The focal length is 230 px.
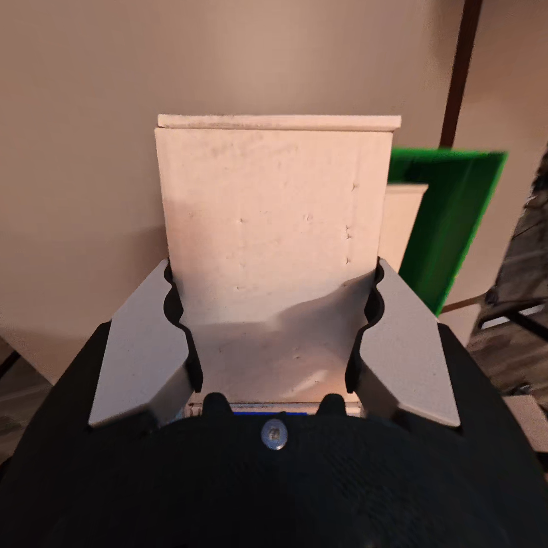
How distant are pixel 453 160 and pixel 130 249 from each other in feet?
1.21

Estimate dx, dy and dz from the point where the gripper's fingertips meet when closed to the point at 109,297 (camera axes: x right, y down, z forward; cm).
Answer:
(-20.6, 4.4, 13.6)

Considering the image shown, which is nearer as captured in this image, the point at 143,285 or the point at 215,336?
the point at 143,285

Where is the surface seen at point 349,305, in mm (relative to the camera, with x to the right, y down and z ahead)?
(41, 17, 124)

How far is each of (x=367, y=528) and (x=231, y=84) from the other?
0.29m

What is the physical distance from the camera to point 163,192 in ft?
0.34

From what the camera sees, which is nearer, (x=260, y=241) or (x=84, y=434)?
(x=84, y=434)

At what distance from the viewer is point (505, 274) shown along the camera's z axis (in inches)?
60.02

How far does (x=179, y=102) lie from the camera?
21.5cm

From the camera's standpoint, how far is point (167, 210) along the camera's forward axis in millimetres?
106

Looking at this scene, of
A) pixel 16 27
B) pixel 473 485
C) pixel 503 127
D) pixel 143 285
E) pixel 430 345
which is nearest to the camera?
pixel 473 485

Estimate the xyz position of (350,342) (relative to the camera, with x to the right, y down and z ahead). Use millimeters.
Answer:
(44, 40, 132)

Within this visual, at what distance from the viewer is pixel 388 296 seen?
0.10m

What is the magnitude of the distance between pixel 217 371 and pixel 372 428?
10.4cm

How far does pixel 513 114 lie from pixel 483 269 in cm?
24.4

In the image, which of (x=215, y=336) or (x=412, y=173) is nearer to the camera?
(x=215, y=336)

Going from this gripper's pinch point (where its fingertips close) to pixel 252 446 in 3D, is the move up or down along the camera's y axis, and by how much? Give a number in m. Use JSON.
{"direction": "down", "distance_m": 0.050}

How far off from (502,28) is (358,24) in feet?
0.55

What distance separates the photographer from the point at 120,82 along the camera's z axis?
0.20 metres

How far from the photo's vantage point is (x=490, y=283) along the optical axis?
1.445 feet

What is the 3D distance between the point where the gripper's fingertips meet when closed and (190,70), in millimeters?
192

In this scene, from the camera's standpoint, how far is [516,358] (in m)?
2.21

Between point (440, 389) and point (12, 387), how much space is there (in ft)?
6.09

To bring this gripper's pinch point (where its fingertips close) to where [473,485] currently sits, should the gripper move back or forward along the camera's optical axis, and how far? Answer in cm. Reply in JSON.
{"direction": "back", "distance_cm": 10.7}

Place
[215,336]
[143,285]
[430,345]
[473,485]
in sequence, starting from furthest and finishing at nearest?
1. [215,336]
2. [143,285]
3. [430,345]
4. [473,485]

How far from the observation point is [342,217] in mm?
109

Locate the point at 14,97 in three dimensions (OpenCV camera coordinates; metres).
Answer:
(-0.214, -0.146, 0.190)
